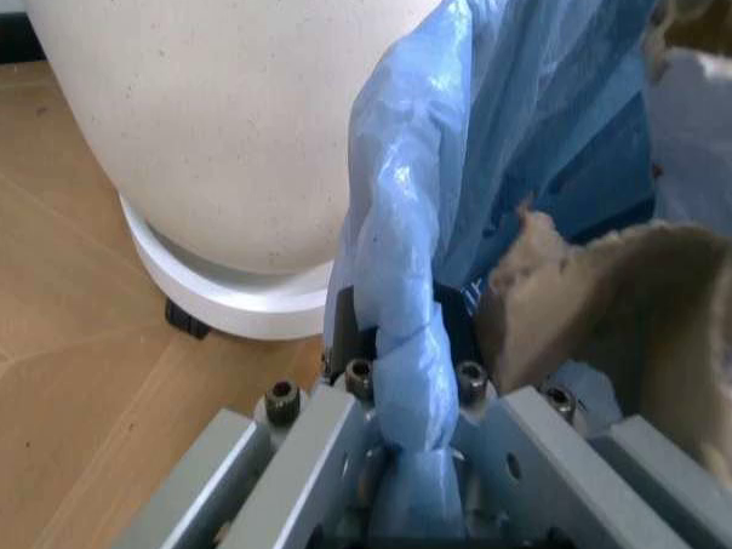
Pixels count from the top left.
Query: Guess how far pixel x=98, y=184 is from the lens.
A. 12.4 inches
B. 22.3 inches
Result: B.
Query: How far does the camera sit from pixel x=79, y=370?
A. 8.2 inches
B. 17.7 inches
Result: B.
Query: How much distance separates the camera from pixel x=582, y=457?
A. 1.9 inches
B. 2.8 inches
Result: B.
Query: Length of the straight line joining pixel x=401, y=118 and pixel x=79, y=370?
A. 19.8 inches
B. 10.2 inches
Result: A.
